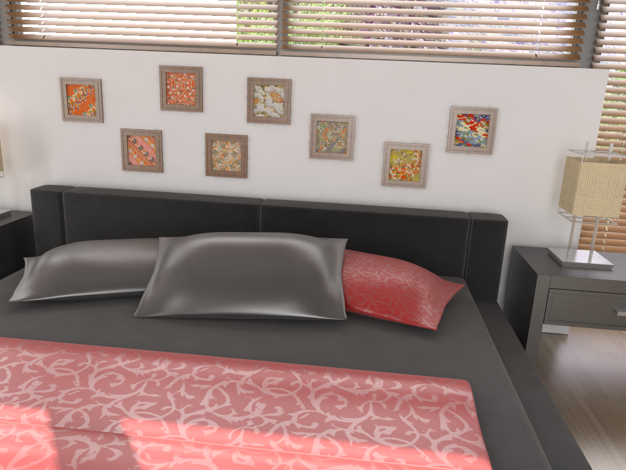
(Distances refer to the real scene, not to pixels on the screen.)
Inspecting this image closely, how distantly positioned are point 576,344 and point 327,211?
129 cm

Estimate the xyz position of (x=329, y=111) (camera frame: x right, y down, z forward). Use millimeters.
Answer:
(76, -554, 2439)

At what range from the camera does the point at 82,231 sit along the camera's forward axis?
2.52 metres

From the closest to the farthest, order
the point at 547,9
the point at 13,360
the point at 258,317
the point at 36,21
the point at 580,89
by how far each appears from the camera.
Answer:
the point at 13,360, the point at 258,317, the point at 580,89, the point at 547,9, the point at 36,21

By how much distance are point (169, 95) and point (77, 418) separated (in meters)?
1.66

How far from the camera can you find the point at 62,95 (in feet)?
8.35

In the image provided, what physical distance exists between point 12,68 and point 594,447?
2.86 metres

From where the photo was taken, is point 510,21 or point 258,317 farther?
point 510,21

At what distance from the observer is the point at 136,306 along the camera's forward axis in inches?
74.8

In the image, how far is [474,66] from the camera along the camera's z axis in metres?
2.32

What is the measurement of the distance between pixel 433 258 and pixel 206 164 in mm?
1130

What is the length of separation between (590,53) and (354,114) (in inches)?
45.8

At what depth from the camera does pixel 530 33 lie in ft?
8.22

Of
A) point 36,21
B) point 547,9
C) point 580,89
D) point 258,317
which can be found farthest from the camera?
point 36,21

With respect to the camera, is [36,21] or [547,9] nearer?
[547,9]

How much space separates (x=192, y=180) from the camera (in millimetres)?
2594

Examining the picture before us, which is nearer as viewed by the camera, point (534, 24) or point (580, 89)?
point (580, 89)

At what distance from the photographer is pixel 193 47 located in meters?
2.73

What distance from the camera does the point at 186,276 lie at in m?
1.85

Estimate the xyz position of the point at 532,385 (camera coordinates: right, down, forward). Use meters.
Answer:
(0.70, 0.48, 1.73)

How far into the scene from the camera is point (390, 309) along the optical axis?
183 centimetres

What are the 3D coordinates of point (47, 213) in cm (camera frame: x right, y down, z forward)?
(-123, -10, 252)

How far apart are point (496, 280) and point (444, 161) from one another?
571 mm
